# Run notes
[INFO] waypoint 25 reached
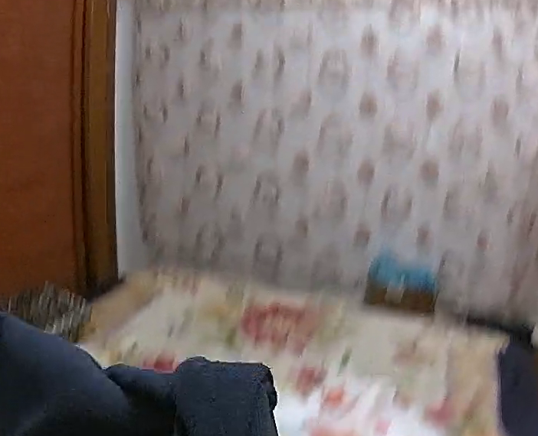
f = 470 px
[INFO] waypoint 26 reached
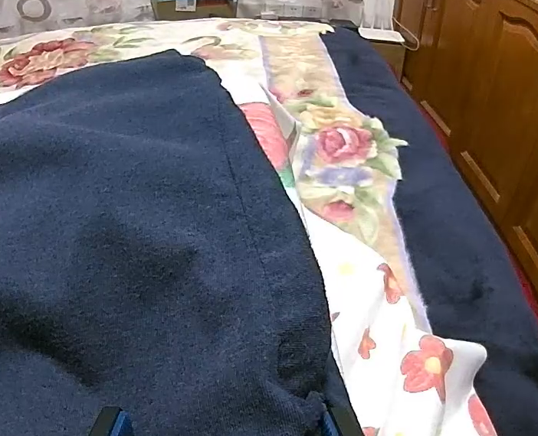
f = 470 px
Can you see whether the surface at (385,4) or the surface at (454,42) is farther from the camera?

The surface at (385,4)

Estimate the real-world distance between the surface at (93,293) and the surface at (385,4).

2.07m

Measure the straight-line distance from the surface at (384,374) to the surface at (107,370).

0.31m

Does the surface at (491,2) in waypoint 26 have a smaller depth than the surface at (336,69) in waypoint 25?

Yes

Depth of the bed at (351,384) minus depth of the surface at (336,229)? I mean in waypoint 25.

-1.28m

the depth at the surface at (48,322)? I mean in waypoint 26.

0.13m

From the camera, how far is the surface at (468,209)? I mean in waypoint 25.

2.05m

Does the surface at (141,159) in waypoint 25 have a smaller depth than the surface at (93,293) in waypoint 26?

No

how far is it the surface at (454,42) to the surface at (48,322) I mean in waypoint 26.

1.64m

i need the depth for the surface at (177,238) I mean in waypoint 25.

2.53m

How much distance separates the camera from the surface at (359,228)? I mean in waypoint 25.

2.24m

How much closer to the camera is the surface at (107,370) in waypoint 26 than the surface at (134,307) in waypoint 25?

1.28m

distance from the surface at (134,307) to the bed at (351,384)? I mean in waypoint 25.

0.73m

